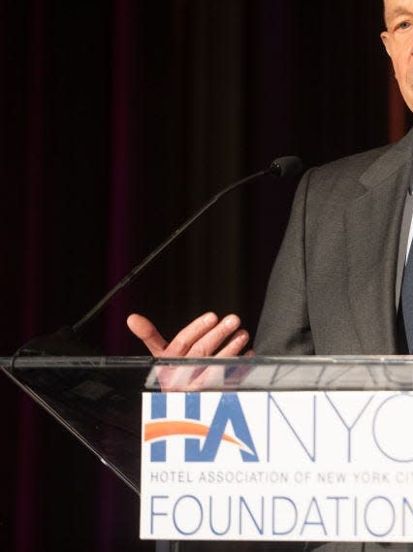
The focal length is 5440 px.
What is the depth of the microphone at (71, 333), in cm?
503.6
